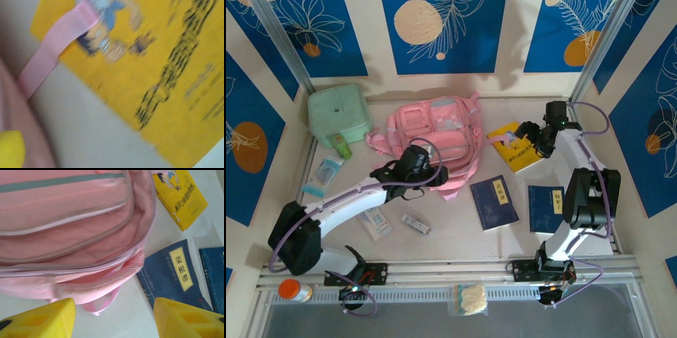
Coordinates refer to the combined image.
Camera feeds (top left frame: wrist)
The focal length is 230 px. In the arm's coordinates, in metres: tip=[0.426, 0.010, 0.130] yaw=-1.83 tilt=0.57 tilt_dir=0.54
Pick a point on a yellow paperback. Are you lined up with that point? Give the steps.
Yellow paperback: at (177, 54)
Spot straight below the gripper: (184, 93)
Gap right in the image ~ -0.006 m
Gap up in the image ~ 0.031 m
Image right, in the arm's axes = (cos(yaw), sin(yaw)) = (cos(-1.83), sin(-1.83)) = (-0.256, -0.967)
Image up, in the arm's axes = (-sin(yaw), cos(yaw)) = (0.967, -0.256)
Move = gap right * image right + gap up * image up = -0.006 * (-0.256, -0.967) + 0.031 * (0.967, -0.256) = (0.032, -0.002) m
New position = tip + move = (0.426, 0.010) + (0.032, -0.002) = (0.458, 0.008) m
Distance to move = sqrt(0.032**2 + (-0.002)**2) = 0.032 m
Lined up (within 0.02 m)? 0.032 >= 0.02, so no
